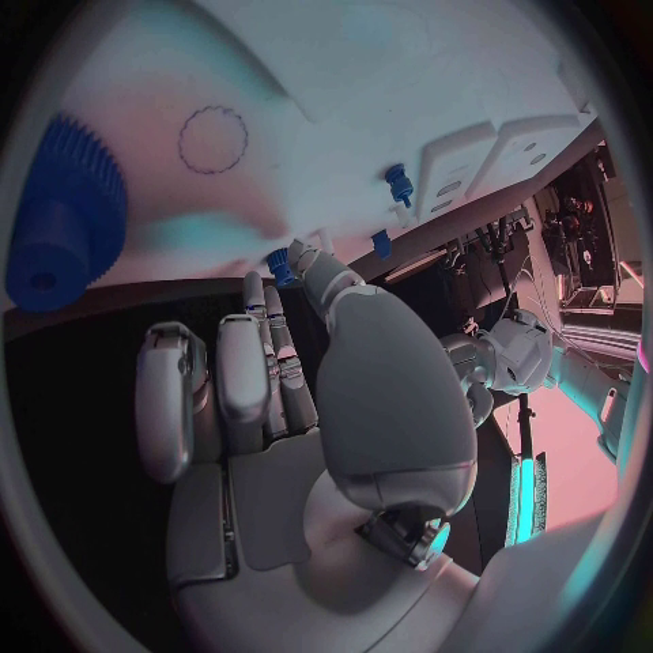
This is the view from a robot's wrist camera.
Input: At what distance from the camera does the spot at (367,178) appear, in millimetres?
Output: 98 millimetres.
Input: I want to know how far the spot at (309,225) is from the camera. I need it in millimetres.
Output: 127 millimetres.
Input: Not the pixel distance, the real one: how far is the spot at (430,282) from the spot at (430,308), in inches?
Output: 11.0 inches.
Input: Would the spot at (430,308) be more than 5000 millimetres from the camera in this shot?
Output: No.
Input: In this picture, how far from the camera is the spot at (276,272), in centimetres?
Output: 14.7 centimetres.
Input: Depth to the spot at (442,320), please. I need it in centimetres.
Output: 211.3 centimetres.
